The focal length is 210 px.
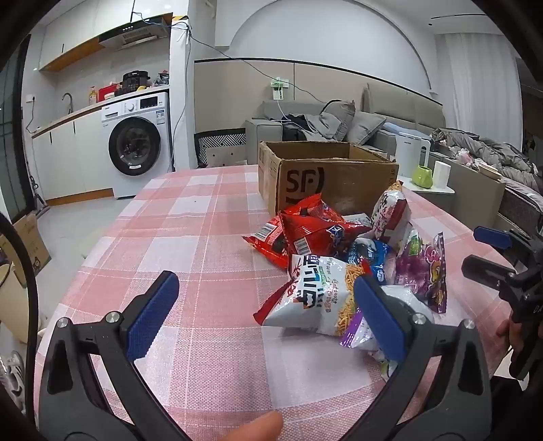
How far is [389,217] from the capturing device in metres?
0.27

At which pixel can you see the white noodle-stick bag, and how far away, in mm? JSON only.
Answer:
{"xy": [319, 295], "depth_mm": 171}

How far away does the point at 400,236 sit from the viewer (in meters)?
0.28

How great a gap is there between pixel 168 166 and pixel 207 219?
5.949ft

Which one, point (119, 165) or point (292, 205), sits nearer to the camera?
point (292, 205)

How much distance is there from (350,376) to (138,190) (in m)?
2.37

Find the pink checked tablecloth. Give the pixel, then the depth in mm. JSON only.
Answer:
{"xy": [190, 237], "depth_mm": 350}

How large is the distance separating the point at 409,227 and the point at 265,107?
286.7 centimetres

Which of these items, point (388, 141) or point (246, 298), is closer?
point (246, 298)

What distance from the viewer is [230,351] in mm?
171

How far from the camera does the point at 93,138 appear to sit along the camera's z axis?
1671mm

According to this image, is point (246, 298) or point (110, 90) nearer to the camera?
point (246, 298)

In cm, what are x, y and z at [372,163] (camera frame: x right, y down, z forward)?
(19.0, -8.8, 33.3)

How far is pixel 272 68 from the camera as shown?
8.380 feet

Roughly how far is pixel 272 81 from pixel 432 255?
10.265 feet

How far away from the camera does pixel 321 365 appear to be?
0.502 ft

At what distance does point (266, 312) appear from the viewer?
0.18m

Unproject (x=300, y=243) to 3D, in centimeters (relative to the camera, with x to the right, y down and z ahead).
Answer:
(4.2, 3.6, 24.6)

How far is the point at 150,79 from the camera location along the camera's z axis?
2.14m
